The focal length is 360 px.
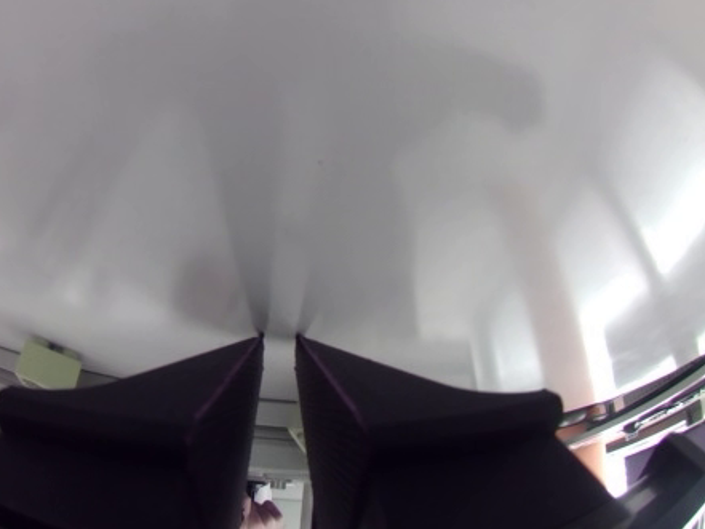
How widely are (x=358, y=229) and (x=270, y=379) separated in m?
0.102

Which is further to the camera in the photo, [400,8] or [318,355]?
[318,355]

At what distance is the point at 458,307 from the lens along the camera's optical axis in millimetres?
103

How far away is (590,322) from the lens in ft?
0.404

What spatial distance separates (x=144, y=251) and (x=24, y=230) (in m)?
0.037

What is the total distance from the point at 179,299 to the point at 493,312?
94mm

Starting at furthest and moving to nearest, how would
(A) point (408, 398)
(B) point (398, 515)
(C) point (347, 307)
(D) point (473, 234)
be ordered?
(C) point (347, 307), (D) point (473, 234), (A) point (408, 398), (B) point (398, 515)

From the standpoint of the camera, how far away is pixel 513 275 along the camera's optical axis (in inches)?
3.58

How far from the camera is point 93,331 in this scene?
0.115 metres

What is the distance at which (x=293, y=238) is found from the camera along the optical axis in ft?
0.245

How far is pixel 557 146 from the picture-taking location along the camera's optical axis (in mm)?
57

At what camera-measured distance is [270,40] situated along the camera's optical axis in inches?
1.62

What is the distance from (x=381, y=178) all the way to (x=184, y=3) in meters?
0.042

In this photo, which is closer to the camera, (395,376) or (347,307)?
(395,376)

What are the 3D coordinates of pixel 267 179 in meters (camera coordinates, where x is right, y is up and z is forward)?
(-0.015, 0.015, 0.061)

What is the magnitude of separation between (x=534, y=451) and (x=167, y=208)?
0.077 metres

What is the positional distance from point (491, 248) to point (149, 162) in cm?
7.4

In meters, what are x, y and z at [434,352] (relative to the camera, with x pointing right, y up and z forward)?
(0.031, -0.032, 0.130)

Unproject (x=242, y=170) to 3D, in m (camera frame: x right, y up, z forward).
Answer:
(-0.019, 0.016, 0.059)

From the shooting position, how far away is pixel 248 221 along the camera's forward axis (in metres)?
0.070

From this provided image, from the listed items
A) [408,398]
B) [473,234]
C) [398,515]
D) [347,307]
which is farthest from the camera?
[347,307]

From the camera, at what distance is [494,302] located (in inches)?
4.03

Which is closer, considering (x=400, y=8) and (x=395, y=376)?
(x=400, y=8)
